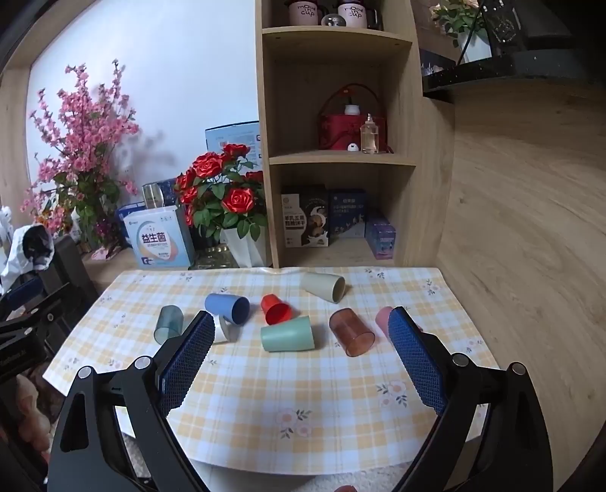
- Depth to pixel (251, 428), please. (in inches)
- 12.5 in
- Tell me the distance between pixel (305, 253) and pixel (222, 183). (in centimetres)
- 44.4 cm
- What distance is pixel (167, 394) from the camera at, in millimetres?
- 62 mm
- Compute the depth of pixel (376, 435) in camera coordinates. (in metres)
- 0.289 m
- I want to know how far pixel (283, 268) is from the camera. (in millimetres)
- 746 mm
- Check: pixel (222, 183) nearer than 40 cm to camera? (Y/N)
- N
